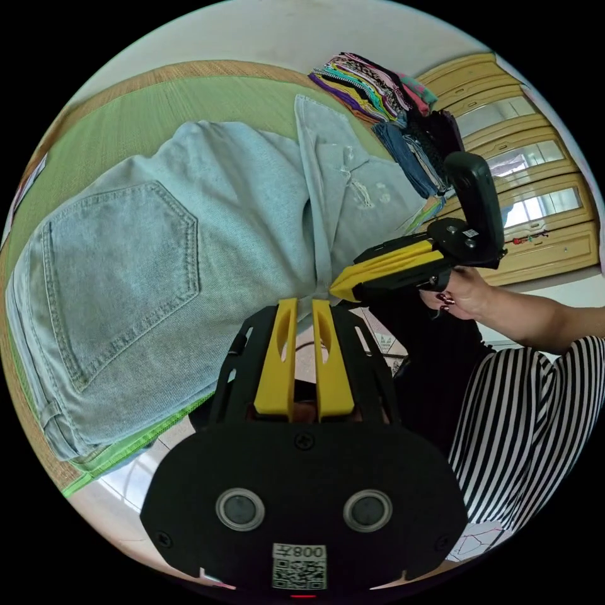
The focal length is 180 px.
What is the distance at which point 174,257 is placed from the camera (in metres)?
0.180

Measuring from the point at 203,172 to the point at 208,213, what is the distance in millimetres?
67

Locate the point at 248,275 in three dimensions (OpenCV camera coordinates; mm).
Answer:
(-76, -44, 227)

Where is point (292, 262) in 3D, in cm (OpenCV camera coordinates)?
(-2.1, -7.2, 27.1)

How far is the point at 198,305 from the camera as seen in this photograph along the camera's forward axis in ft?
0.628

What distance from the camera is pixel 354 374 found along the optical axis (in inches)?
2.92

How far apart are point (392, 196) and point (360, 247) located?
0.354 meters

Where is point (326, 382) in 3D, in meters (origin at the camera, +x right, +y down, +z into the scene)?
(0.009, 0.031, 0.072)

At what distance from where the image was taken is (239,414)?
58 mm

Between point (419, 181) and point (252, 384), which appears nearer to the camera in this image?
point (252, 384)

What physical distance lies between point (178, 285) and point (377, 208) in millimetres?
506

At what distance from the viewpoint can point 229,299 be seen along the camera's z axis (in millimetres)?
210

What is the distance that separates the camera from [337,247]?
1.089 ft

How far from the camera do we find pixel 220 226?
20.7cm

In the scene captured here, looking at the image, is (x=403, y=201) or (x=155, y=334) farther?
(x=403, y=201)

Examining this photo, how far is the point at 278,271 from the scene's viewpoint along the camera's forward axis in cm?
24.9

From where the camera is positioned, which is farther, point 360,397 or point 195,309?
point 195,309

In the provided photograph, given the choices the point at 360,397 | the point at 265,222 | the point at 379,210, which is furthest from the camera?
the point at 379,210

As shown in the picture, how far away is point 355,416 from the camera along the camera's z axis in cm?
6.2

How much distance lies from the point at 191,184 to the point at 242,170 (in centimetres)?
9.2

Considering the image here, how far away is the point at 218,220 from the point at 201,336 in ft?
0.500

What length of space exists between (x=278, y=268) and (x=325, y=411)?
21.6 cm

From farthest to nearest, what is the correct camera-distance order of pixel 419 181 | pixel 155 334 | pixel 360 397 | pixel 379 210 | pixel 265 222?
pixel 419 181 → pixel 379 210 → pixel 265 222 → pixel 155 334 → pixel 360 397
